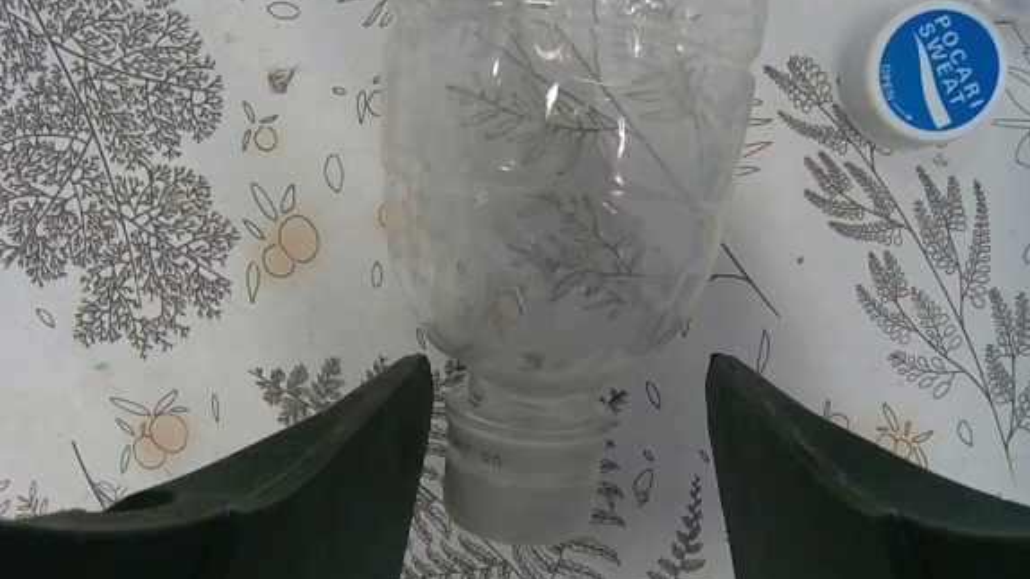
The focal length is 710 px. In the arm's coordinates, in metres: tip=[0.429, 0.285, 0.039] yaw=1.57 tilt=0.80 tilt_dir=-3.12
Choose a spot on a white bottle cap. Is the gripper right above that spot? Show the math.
White bottle cap: pixel (923, 79)
Going straight down, the gripper lands at: (568, 370)
Gap right in the image ≈ 0.073 m
Gap up in the image ≈ 0.061 m
Image right, in the arm's axes = (cos(yaw), sin(yaw)) = (cos(1.57), sin(1.57)) = (0.001, 1.000)
Image up, in the arm's axes = (-sin(yaw), cos(yaw)) = (-1.000, 0.001)
Move = gap right * image right + gap up * image up = 0.073 * (0.001, 1.000) + 0.061 * (-1.000, 0.001) = (-0.061, 0.073) m
Target = tip + move = (0.429, 0.285) + (-0.061, 0.073) = (0.368, 0.358) m
Length of the move = sqrt((-0.061)^2 + 0.073^2) = 0.095 m
Lined up (within 0.02 m)? 0.095 >= 0.02, so no
